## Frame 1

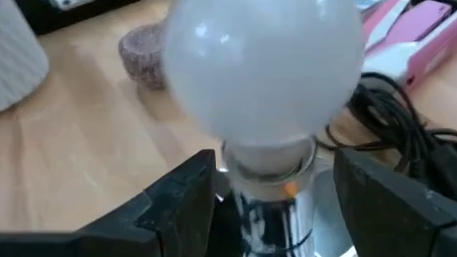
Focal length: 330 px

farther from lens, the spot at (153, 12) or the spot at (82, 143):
spot at (153, 12)
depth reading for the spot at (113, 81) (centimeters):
32
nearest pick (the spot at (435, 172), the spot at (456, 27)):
spot at (435, 172)
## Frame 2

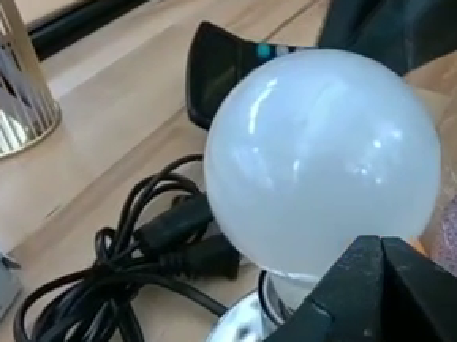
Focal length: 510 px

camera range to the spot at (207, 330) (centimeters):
24
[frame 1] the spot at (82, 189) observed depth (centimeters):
23
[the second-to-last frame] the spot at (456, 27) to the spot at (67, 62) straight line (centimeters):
38
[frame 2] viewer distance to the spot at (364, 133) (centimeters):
11
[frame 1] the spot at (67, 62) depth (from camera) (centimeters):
35
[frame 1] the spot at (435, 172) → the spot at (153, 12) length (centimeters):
36
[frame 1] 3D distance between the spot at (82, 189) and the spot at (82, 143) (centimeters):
5
